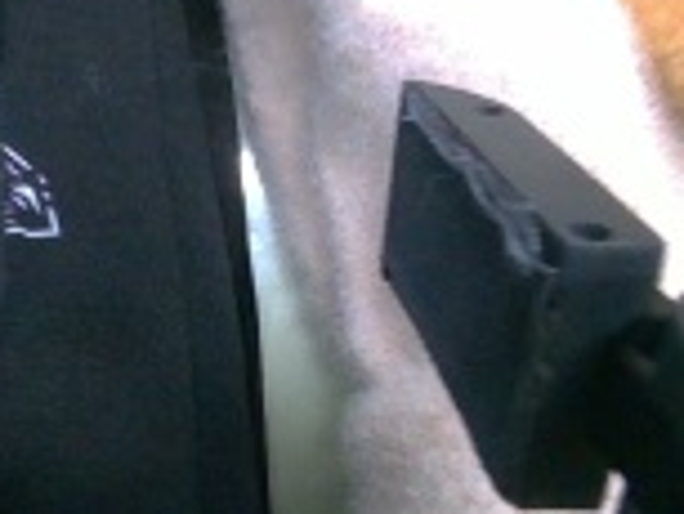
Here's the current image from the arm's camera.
Input: From the camera, how far is the surface at (614, 431)? No need to be exact. Say it as you would aloud.
Output: eight centimetres
Input: Check if the fuzzy white cloth near (444, 29) is closer to camera than the surface at (637, 476). Reply YES or NO.
Output: NO
Input: Find the distance between the black glove near (87, 96) and the camera. No need to be exact. Say it as you would aloud.
Output: twelve centimetres
Input: Estimate the real-world distance between the surface at (637, 476) and the black glove near (87, 96). No need to be exact. Say it as you would aloud.
Output: eight centimetres
Input: Which sits further from the lens, the surface at (422, 279) or the surface at (279, 24)?
Output: the surface at (279, 24)
Input: Report the depth value at the surface at (55, 288). No need to be exact. Say it as you would aloud.
Output: twelve centimetres
Input: Measure the straight-line distance from the fuzzy white cloth near (444, 29) to the surface at (614, 431). No need to be exact. Say it as you would aloud.
Output: five centimetres
Input: Estimate depth: the surface at (632, 189). No need to be exact. Say it as you would aloud.
Output: eleven centimetres
